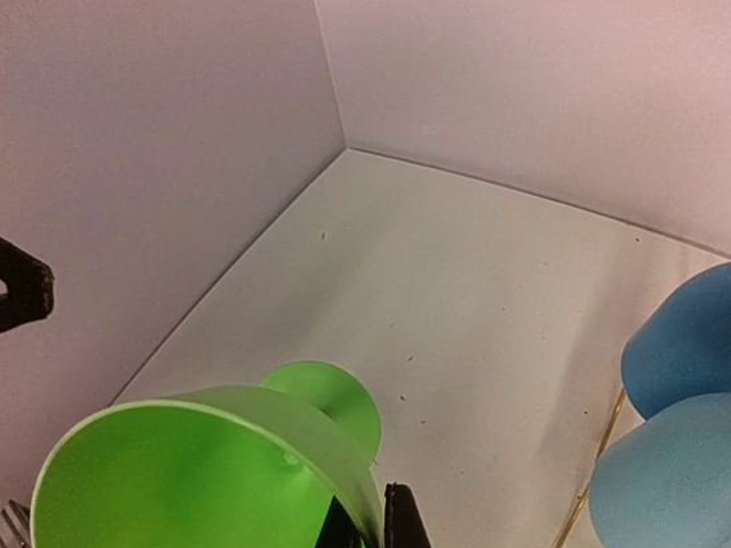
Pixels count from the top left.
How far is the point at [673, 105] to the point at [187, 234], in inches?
24.2in or so.
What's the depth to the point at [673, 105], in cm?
The point at [673, 105] sits about 43.6cm away.
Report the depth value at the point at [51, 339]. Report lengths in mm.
The camera is 416mm from the point at [51, 339].
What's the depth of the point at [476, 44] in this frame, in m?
It's about 0.529m away.
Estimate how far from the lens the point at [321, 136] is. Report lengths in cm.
The point at [321, 136] sits about 72.6cm away.
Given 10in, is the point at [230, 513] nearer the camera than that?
Yes
